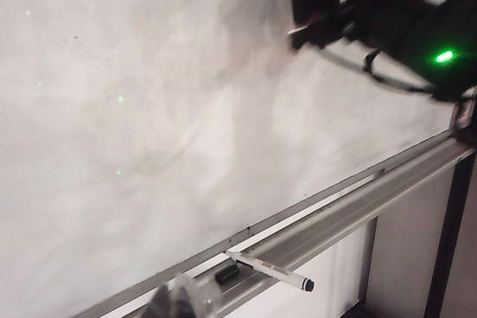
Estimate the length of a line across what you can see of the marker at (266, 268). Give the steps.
Real span ≈ 12.6 cm
Endpoints: (225, 251), (314, 288)
Span in pixels = sqrt((314 - 225)^2 + (288 - 251)^2) = 96 px
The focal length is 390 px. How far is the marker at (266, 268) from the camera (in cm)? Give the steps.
Distance from the camera = focal length * real span / span in pixels = 390 * 12.6 / 96 = 51.2 cm
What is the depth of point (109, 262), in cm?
43.8
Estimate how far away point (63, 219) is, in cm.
38.7
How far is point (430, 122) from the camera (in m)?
0.902
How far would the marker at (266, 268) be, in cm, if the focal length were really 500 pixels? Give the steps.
Distance from the camera = focal length * real span / span in pixels = 500 * 12.6 / 96 = 65.6 cm
